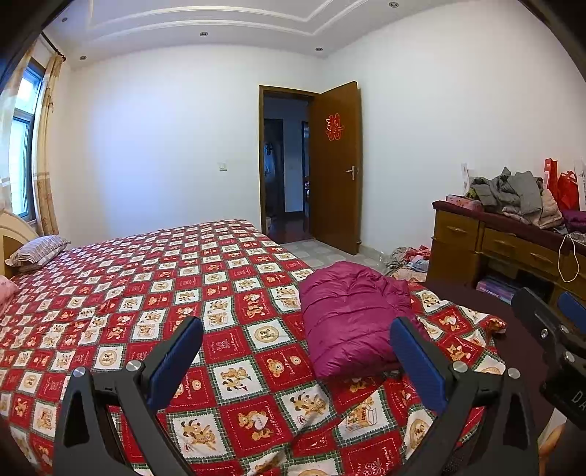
Please determine whether the spot at pixel (x=375, y=248) is closer to the camera than the red checked quilt at (x=154, y=293). no
Give the depth of the spot at pixel (x=261, y=390) relative to the camera. Use feet. Tell me briefly. 1.1 ft from the camera.
If I'm looking through this camera, how far away is the spot at pixel (x=248, y=427), in feet? Tell me briefly. Somewhere near 0.9 ft.
Range to the spot at pixel (x=325, y=93), in feet? Tell me briefly. 7.7 ft.
Compute the depth of the spot at pixel (x=263, y=260) in camera coordinates. Use feet. Tell me briefly. The camera is 2.8 ft from the spot at pixel (x=263, y=260).
Tell me the distance from the viewpoint to the spot at pixel (x=285, y=204). Use feet. Tell me briefly. Estimated at 14.8 ft.
the depth at the spot at pixel (x=394, y=205), in feet? Tell me briefly. Maybe 6.5 ft.
